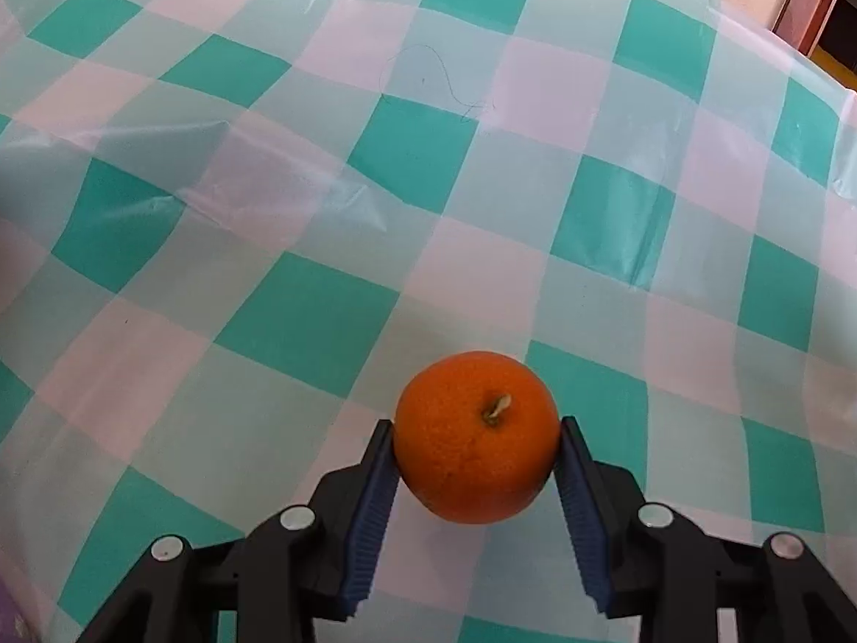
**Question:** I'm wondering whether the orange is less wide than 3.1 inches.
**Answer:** yes

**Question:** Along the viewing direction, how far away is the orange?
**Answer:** Approximately 3.9 inches.

